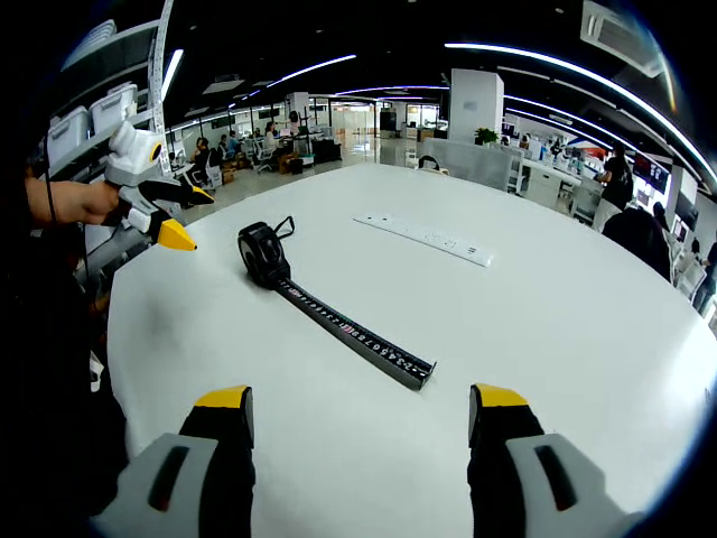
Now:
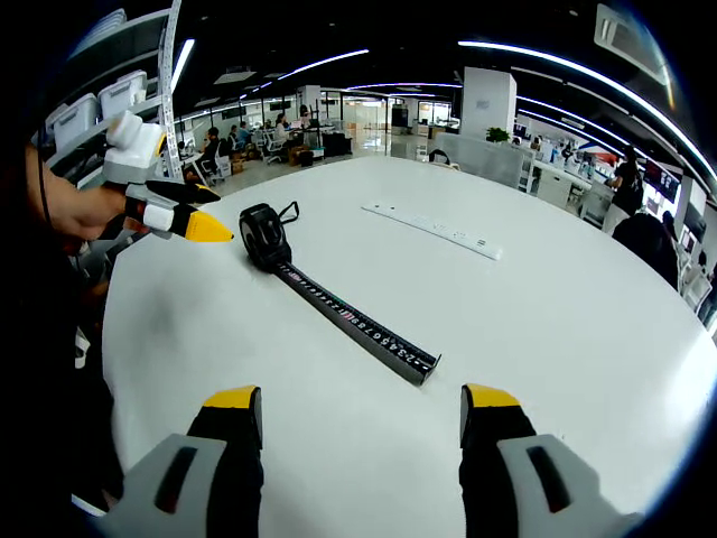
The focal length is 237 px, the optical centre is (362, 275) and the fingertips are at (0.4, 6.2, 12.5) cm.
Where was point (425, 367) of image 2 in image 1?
[422, 374]
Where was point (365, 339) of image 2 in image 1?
[365, 349]
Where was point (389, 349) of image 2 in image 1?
[388, 358]
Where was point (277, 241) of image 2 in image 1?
[276, 259]
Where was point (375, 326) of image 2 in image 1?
[374, 338]
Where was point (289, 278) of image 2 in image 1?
[289, 294]
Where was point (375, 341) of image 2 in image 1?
[375, 351]
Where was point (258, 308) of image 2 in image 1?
[260, 324]
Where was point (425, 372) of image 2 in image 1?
[422, 378]
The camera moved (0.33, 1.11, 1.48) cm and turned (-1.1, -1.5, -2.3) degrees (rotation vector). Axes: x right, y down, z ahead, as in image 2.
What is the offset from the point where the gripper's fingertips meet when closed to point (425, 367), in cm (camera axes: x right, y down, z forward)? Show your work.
In image 1: (422, 374)
Lens distortion: small
Without the rotation = (422, 374) rotated by (1.1, 1.5, 2.3) degrees = (424, 372)
Parallax in y = 372 − 367 = 5 px, too small to triangulate
Depth by eye ≈ 18.7 cm
Right of the camera ≈ 5.4 cm
Down from the camera ≈ 7.8 cm
From the fingertips = (right, down, depth) − fingertips = (5.4, 7.8, 18.7) − (0.4, 6.2, 12.5) = (5.0, 1.6, 6.2) cm
Would the fingertips close on that exact spot? no
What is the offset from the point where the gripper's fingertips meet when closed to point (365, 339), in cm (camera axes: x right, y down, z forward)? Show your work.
In image 1: (365, 349)
Lens distortion: small
Without the rotation = (365, 349) rotated by (1.1, 1.5, 2.3) degrees = (368, 344)
Parallax in y = 344 − 339 = 5 px, too small to triangulate
Depth by eye ≈ 21.8 cm
Right of the camera = (x − centre x) × depth / focal length = (365 − 362) × 21.8 / 237 = 0.3 cm
Down from the camera = (y − centre y) × depth / focal length = (339 − 275) × 21.8 / 237 = 5.9 cm
From the fingertips = (right, down, depth) − fingertips = (0.3, 5.9, 21.8) − (0.4, 6.2, 12.5) = (-0.1, -0.3, 9.3) cm
Would the fingertips close on that exact spot? no
